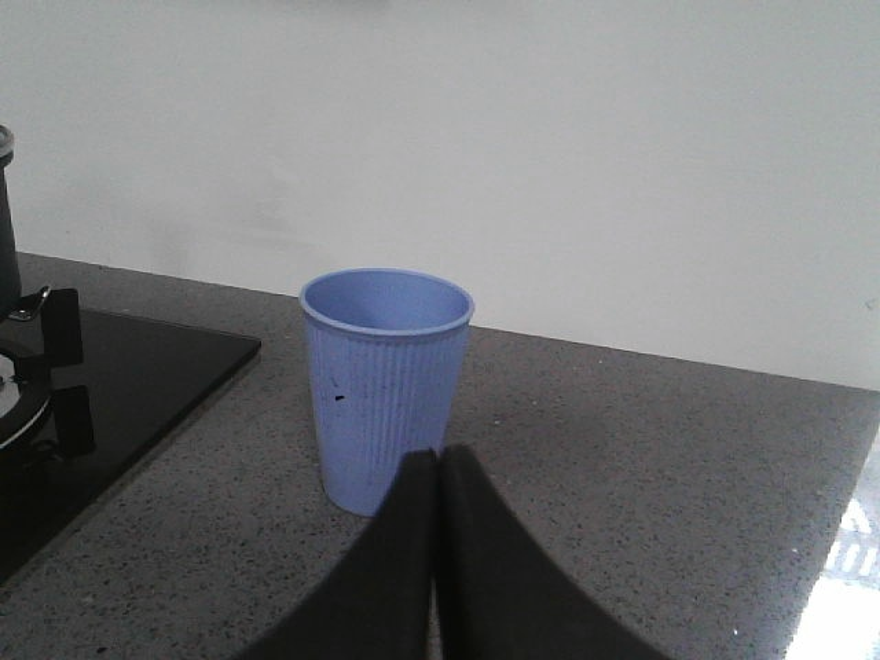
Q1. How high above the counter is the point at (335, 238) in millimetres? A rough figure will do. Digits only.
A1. 56

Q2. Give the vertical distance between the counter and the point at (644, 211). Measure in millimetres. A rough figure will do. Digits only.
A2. 114

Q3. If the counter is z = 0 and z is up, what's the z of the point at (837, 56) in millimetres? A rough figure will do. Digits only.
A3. 231

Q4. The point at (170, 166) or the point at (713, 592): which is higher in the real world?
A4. point at (170, 166)

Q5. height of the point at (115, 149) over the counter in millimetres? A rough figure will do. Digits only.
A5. 107

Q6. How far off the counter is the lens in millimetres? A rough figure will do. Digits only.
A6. 226

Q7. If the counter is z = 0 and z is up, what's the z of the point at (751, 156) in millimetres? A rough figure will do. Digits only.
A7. 162

